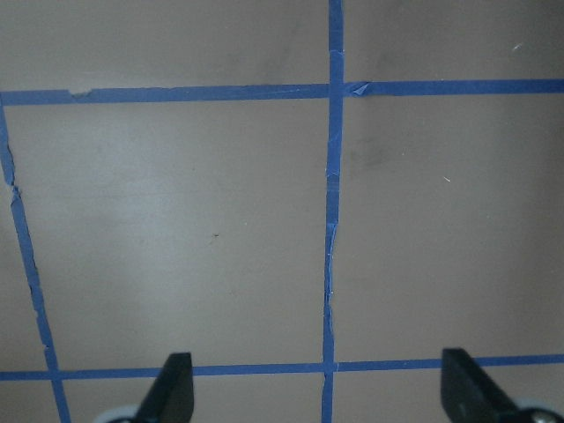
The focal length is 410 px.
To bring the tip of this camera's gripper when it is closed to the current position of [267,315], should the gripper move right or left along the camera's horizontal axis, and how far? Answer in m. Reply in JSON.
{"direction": "left", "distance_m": 0.026}

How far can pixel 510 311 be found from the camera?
35.4 centimetres

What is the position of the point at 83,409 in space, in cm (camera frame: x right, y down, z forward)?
(-18.4, 18.1, 37.4)

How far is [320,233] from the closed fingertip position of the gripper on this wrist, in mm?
172

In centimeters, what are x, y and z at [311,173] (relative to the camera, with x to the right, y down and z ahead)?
(2.1, -3.0, 31.1)

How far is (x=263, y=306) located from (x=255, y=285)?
2.1 cm

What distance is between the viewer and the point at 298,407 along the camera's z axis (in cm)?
38.1

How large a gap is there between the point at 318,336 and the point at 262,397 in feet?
0.268

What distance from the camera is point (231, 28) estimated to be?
0.278m

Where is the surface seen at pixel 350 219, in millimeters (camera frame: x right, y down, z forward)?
(53, 6, 324)

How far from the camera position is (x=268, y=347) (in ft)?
1.178

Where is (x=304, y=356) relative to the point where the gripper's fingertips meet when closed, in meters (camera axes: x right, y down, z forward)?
(0.007, 0.070, 0.203)

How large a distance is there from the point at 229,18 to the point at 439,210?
0.690ft

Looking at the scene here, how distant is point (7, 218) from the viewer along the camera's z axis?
1.032 ft

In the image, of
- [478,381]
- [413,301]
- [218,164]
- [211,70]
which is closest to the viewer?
[478,381]

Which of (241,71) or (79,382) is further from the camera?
(79,382)

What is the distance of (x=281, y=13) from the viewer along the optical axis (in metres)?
0.276

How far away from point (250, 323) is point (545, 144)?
0.897 feet

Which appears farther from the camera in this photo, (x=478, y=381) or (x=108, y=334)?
(x=108, y=334)

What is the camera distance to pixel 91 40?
278 millimetres

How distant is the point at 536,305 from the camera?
35.2 centimetres

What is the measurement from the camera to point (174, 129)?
0.976 feet

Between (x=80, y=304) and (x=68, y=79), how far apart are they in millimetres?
179

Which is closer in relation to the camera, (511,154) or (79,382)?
(511,154)

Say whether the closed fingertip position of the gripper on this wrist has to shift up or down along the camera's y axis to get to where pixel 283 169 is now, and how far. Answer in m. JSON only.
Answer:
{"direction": "up", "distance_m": 0.090}

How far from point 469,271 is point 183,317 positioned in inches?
9.56

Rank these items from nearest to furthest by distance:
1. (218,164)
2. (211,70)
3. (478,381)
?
(478,381)
(211,70)
(218,164)
